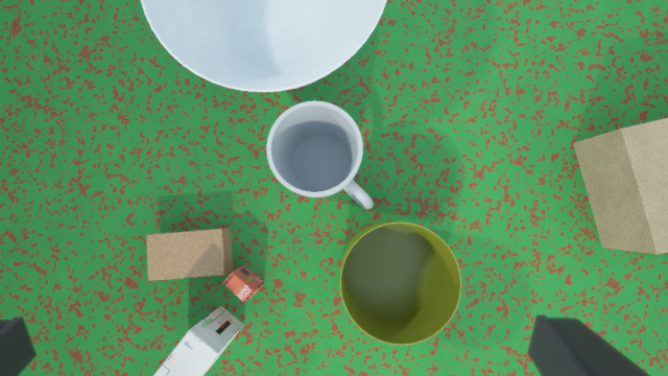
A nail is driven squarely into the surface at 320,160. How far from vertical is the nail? 0 deg
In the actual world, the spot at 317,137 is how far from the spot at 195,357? 259 mm
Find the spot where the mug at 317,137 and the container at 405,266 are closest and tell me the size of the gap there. 18 mm
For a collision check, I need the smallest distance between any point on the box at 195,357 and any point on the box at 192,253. 39 mm
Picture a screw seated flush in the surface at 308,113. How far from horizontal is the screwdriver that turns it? 2 deg
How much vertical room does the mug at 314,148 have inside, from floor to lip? 98 mm
